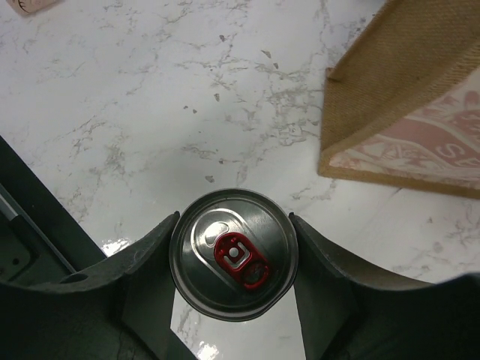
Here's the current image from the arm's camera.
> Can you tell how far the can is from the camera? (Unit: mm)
118 mm
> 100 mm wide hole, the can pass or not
yep
